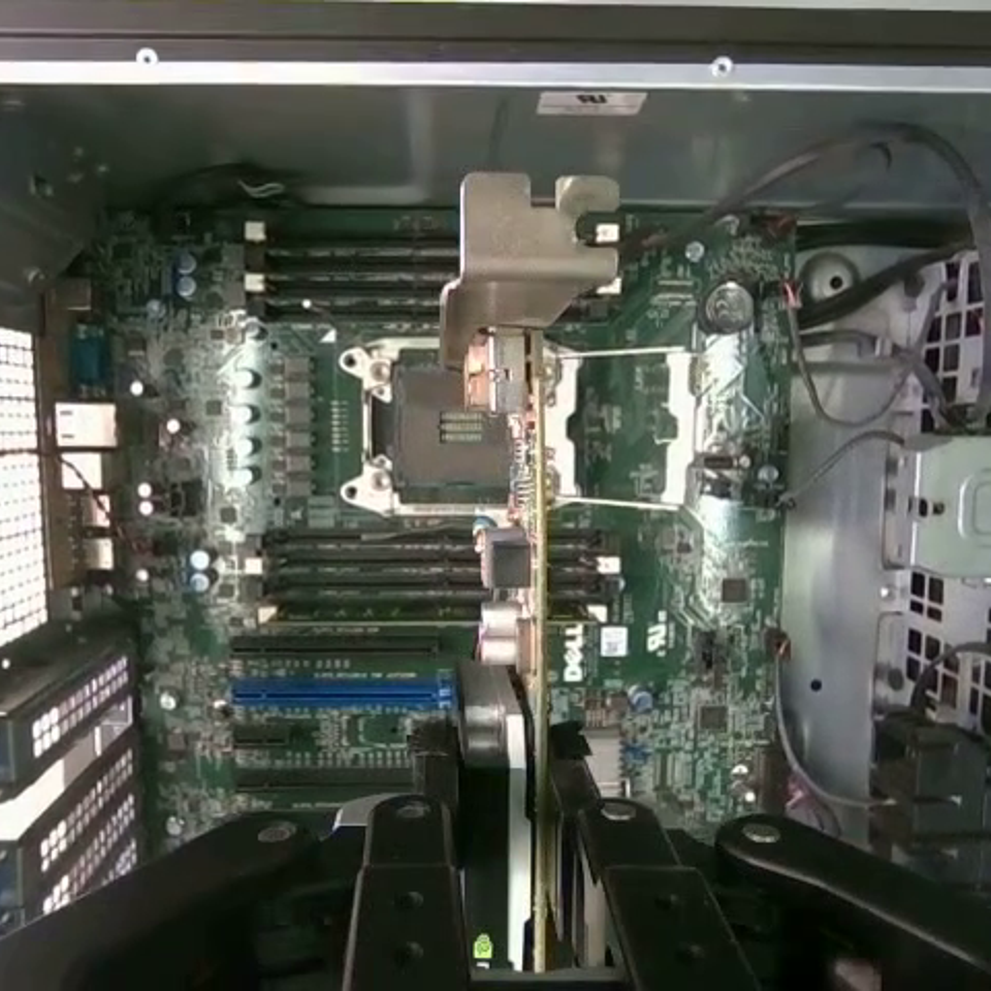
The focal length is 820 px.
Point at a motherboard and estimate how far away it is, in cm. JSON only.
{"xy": [316, 490], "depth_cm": 35.1}
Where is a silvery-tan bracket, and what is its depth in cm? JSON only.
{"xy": [527, 263], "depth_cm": 12.5}
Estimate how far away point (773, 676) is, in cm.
33.4
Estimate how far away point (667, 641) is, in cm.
36.2
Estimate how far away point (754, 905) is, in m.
0.096
